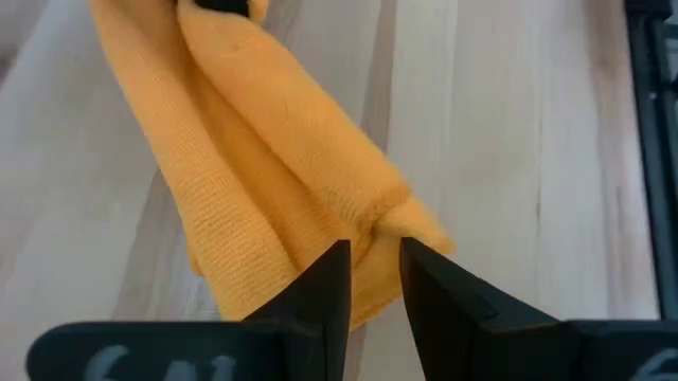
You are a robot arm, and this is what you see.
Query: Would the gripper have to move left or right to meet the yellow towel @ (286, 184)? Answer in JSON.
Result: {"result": "left"}
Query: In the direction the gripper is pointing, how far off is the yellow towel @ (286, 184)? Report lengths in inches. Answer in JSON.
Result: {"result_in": 0.8}
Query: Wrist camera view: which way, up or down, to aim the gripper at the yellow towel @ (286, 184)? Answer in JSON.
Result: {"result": "up"}
